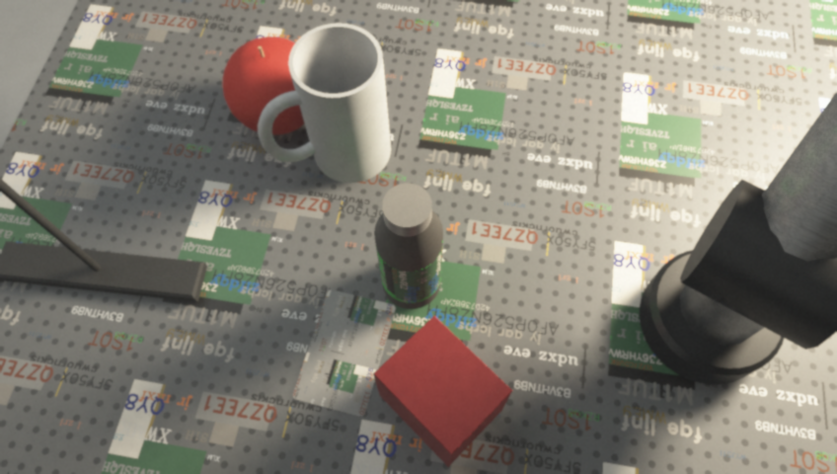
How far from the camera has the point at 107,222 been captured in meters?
0.54

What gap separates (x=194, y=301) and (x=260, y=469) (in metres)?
0.14

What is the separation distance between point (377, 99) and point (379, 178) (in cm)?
9.3

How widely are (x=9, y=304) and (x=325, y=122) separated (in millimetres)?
282

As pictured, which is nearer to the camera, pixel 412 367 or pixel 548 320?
pixel 412 367

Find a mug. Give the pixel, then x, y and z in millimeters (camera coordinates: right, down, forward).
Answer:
[336, 118], at (-58, -83, 472)

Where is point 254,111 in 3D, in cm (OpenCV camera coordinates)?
(-12.9, -9.8, 52.2)

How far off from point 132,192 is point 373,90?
233 mm

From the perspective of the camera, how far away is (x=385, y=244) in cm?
42.3

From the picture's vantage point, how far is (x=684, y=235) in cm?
52.9

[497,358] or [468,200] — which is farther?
[468,200]

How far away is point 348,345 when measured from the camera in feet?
1.62

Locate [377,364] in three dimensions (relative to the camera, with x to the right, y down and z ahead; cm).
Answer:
(-3.0, 9.3, 48.7)

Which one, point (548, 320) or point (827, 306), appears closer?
point (827, 306)

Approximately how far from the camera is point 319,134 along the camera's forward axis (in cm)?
49.8

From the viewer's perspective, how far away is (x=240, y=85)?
51.7 centimetres

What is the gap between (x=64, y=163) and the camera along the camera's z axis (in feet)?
1.85

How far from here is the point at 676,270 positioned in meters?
0.48

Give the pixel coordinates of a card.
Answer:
(344,353)
